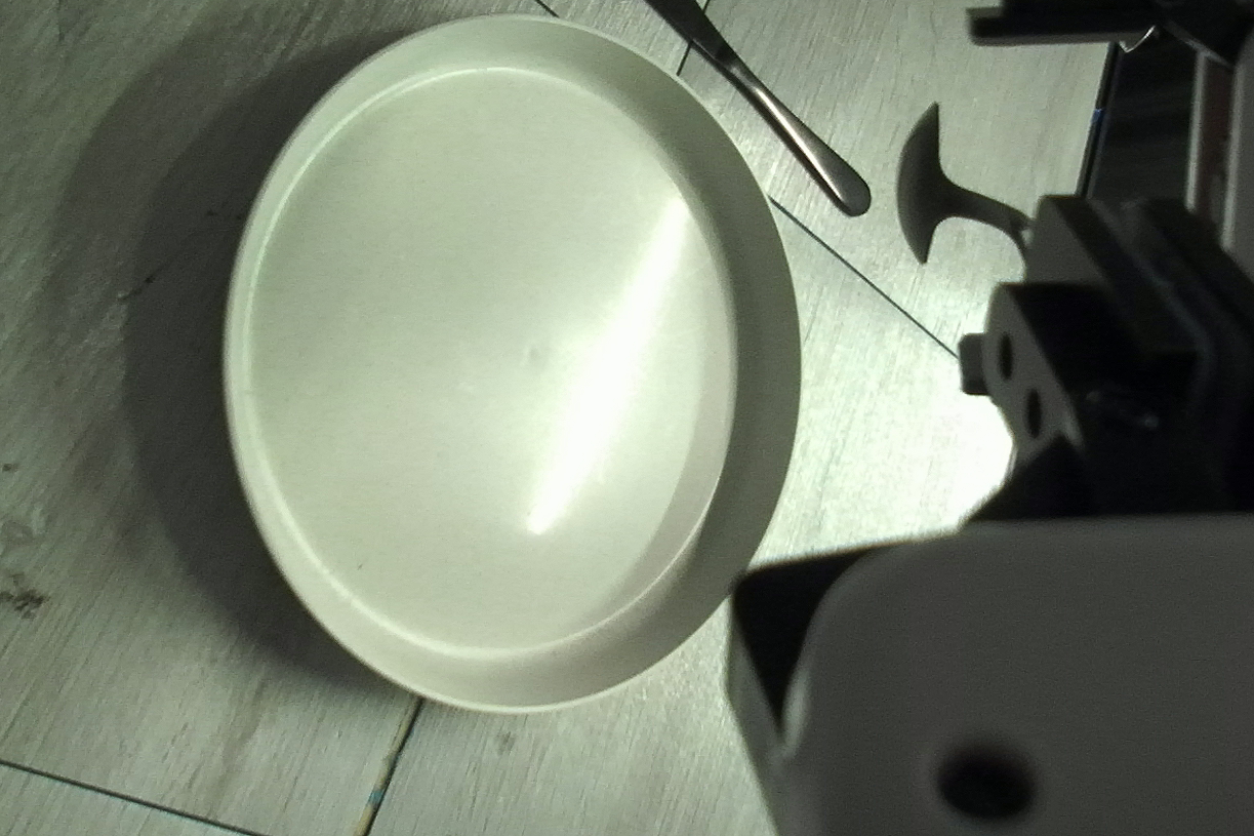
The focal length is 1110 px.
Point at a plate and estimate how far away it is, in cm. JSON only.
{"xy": [491, 343], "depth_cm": 42.2}
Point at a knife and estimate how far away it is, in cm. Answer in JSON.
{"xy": [696, 25], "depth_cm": 51.2}
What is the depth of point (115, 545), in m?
0.333
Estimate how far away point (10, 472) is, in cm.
31.7
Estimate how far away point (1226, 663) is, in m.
0.071
